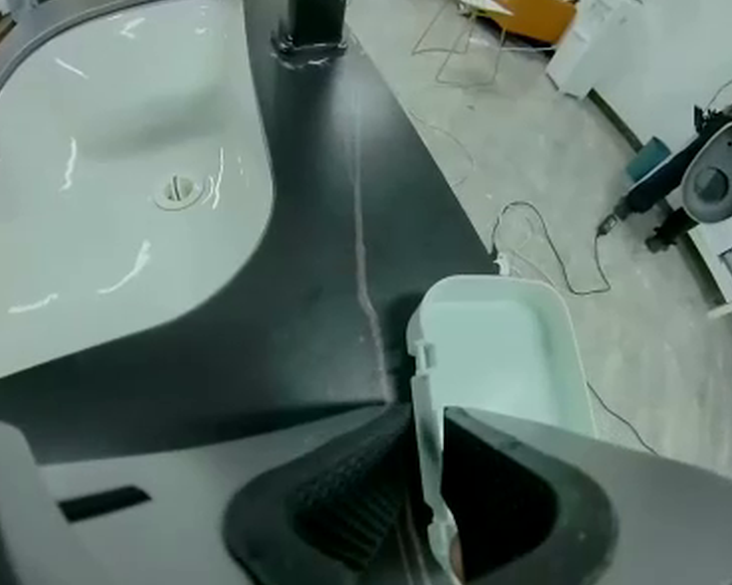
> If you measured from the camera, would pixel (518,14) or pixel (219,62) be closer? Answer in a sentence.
It looks like pixel (219,62) is nearer.
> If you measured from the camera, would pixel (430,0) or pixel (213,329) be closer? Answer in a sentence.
It looks like pixel (213,329) is nearer.
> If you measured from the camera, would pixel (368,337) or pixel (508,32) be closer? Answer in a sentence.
It looks like pixel (368,337) is nearer.
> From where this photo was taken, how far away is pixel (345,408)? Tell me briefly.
Looks like 12.5 cm.
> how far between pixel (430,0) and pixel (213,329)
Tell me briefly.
About 333.9 cm apart.
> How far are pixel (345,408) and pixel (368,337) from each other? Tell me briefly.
Just about 3.3 cm.
